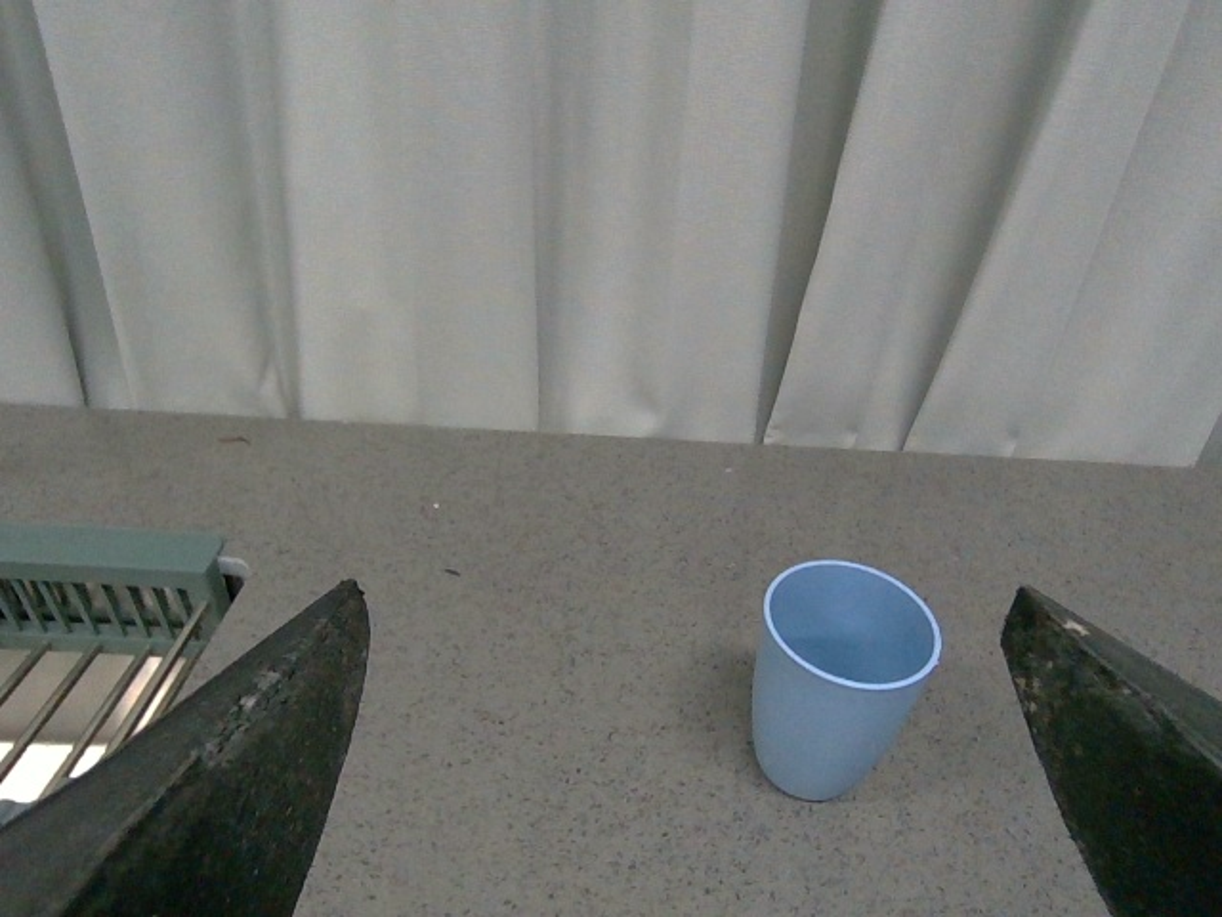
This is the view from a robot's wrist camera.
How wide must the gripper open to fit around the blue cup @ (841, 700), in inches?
2.9 inches
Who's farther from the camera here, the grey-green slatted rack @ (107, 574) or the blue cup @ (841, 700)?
The grey-green slatted rack
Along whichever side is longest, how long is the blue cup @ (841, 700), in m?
0.117 metres
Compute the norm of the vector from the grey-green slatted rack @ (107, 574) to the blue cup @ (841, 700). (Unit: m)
0.453 metres
